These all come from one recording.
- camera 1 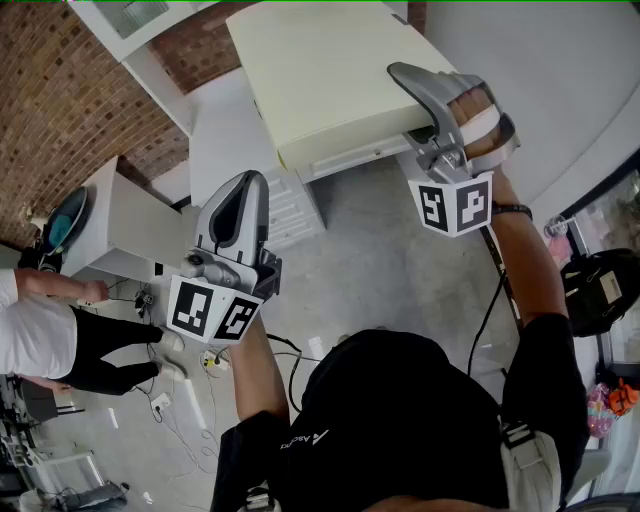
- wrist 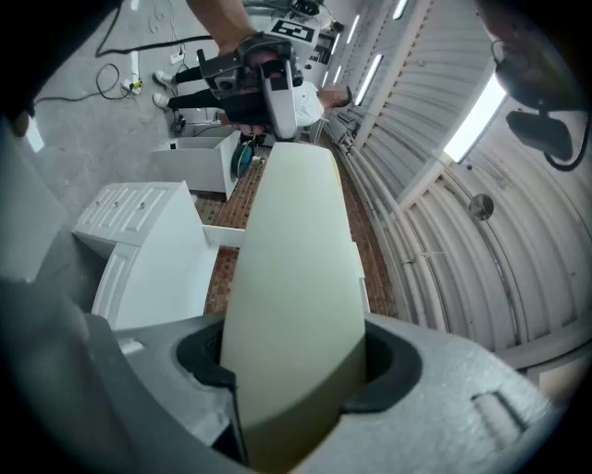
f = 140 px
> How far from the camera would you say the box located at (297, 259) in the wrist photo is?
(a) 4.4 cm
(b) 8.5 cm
b
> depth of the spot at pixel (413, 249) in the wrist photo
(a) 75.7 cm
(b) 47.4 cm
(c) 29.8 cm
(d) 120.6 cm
d
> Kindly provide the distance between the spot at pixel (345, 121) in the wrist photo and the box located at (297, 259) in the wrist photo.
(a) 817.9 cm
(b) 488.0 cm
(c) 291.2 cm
b
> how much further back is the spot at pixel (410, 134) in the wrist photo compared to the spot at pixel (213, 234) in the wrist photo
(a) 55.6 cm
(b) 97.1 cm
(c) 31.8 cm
a
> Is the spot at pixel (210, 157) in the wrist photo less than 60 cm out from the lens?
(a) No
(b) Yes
a
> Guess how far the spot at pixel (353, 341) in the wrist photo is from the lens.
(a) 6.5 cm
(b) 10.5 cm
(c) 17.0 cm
a
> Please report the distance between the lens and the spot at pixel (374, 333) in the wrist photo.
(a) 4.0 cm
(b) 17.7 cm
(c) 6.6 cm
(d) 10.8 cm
c
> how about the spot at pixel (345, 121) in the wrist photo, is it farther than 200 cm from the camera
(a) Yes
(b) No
a
